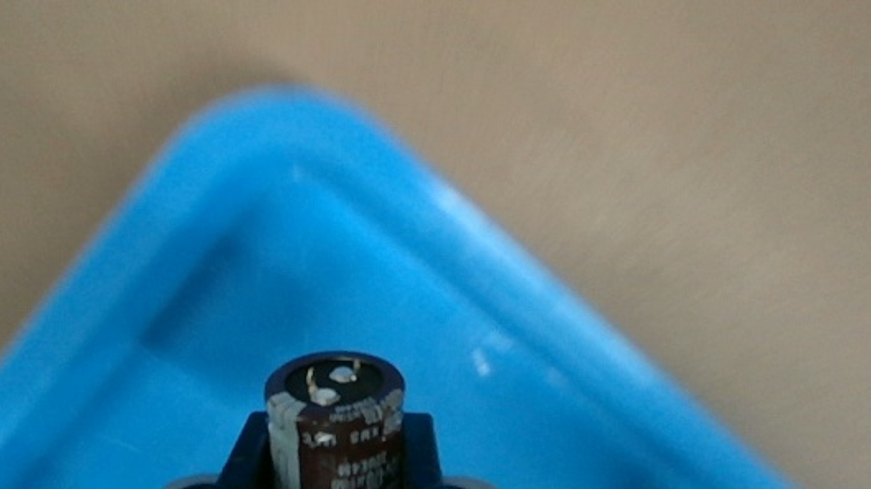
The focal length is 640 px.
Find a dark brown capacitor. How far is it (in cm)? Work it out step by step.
Position in the image: (336, 488)
Edges: (274, 477), (404, 477)
Size in pixels = 404 - 274 = 130 px
True size ≈ 2.7 cm
Distance from the camera = focal length × true size / size in pixels = 640 × 2.7 / 130 = 13.3 cm
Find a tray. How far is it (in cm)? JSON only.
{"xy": [340, 259], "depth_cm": 19.3}
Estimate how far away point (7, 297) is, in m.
0.192
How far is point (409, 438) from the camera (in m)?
0.145
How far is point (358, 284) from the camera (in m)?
0.195
